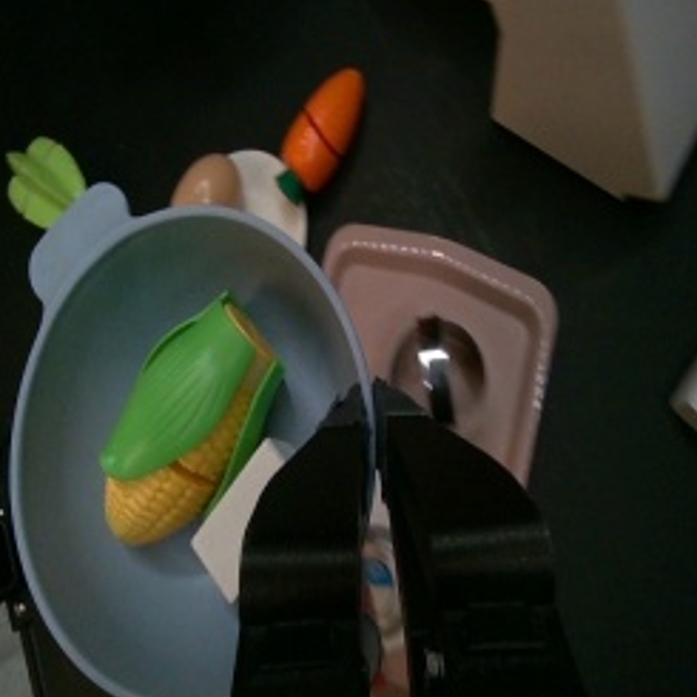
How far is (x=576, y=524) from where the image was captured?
0.26 metres

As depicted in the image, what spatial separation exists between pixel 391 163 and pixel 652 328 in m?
0.18

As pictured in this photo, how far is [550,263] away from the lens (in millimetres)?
279

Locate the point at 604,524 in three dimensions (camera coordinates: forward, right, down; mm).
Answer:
(253, 146, 76)

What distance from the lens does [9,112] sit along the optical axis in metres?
0.41

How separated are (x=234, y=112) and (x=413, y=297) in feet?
0.60

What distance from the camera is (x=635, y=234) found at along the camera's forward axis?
271 mm

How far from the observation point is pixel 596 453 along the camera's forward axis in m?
0.26

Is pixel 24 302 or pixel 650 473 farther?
pixel 24 302

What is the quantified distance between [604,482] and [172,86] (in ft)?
1.25

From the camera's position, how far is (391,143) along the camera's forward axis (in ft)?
1.03

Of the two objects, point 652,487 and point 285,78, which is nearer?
point 652,487

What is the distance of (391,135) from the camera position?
1.035 ft

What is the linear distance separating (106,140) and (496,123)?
313mm

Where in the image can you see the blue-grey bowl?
(83,382)

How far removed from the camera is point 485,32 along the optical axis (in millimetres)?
311

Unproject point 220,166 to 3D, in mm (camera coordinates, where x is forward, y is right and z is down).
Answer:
(310, -89, -95)
